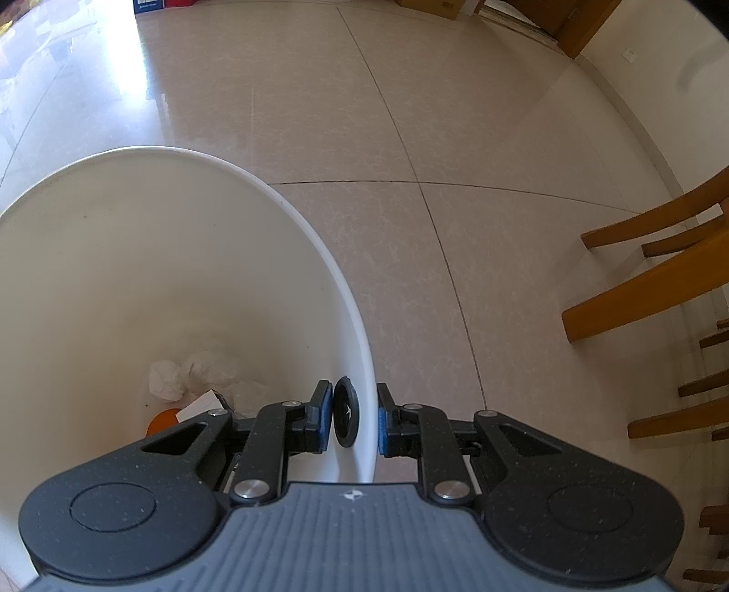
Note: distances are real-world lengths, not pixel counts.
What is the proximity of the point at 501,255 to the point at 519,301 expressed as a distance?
88 millimetres

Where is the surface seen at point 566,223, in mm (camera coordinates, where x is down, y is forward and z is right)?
(-209, 648, 475)

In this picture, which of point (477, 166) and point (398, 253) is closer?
point (398, 253)

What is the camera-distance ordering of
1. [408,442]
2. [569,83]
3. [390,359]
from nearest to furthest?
[408,442] → [390,359] → [569,83]

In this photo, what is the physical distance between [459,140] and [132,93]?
2.296 feet

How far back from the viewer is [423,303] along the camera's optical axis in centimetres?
47.9

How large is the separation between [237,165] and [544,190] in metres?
0.654

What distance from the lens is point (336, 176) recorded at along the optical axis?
1.656 feet

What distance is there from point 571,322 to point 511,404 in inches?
8.01

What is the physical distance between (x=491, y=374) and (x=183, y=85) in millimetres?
780

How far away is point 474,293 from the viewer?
0.509 metres

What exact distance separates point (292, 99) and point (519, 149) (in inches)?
21.26

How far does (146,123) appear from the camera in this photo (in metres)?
0.442

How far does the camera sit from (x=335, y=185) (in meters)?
0.499

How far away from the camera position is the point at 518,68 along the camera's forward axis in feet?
2.929

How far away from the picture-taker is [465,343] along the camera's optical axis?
0.478m

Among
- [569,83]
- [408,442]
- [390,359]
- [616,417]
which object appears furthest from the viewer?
[569,83]

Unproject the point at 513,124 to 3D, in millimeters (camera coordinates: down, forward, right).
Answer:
(-501, 718, 405)

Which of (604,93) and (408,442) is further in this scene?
(604,93)

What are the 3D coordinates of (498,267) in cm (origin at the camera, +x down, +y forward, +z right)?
(-7.9, 54.0, 23.9)

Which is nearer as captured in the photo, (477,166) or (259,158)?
(259,158)

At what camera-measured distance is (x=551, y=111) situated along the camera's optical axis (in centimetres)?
83.7

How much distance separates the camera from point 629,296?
384mm
